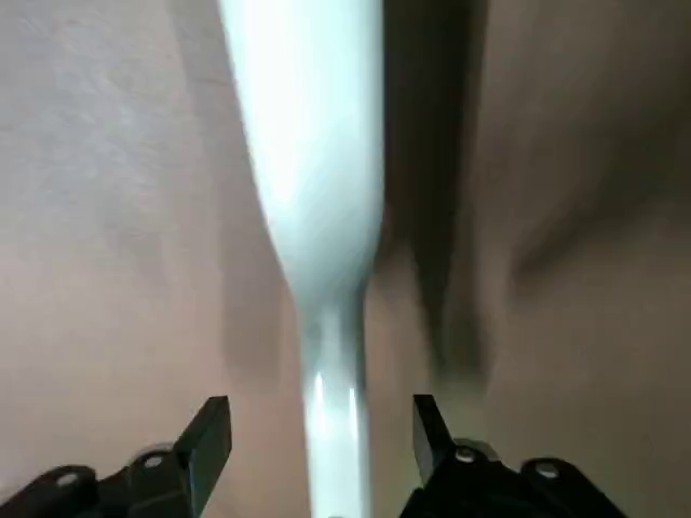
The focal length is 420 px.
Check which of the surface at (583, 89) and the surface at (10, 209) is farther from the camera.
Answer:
It would be the surface at (10, 209).
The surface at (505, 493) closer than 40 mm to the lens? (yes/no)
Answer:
no
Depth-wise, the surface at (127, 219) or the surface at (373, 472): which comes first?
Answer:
The surface at (127, 219) sits closer.
